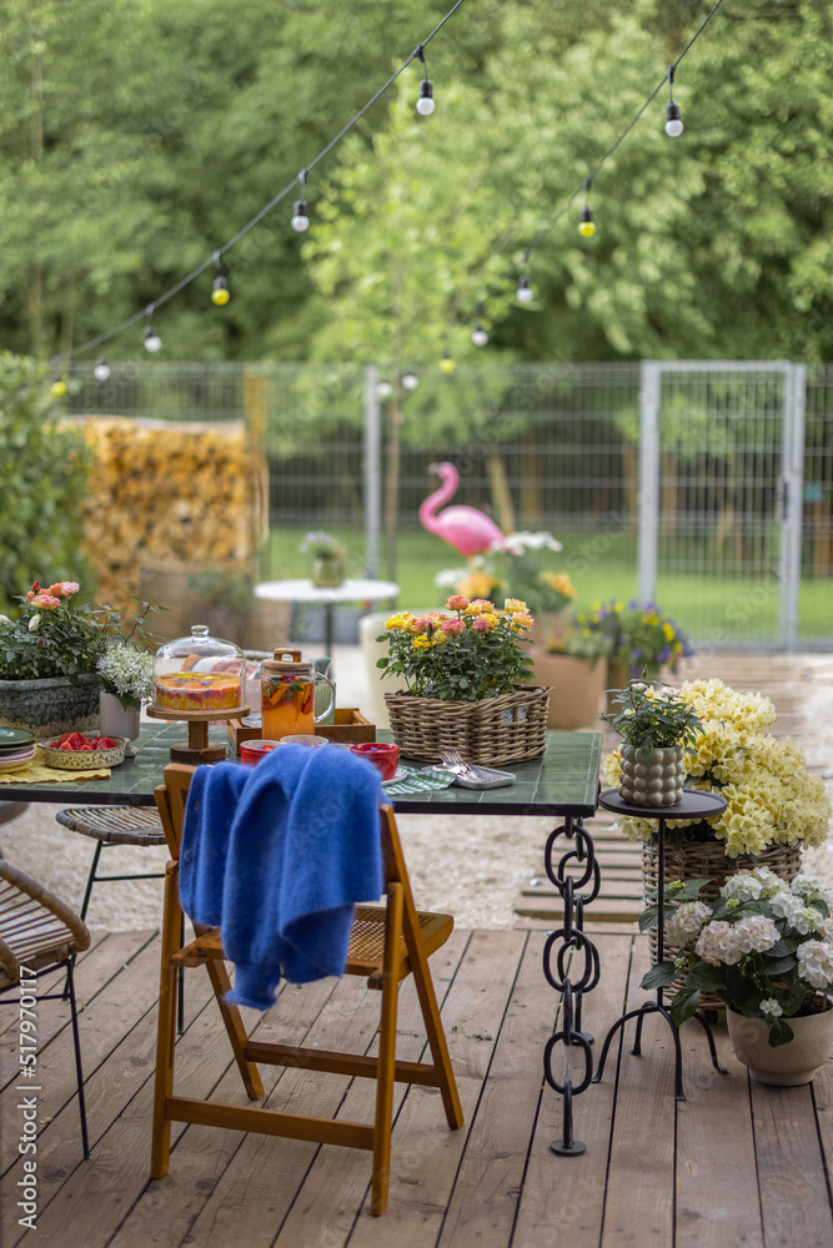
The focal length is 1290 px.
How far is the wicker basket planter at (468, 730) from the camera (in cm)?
288.3
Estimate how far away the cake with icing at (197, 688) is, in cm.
277.1
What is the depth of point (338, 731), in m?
2.861
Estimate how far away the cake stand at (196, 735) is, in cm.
281.2
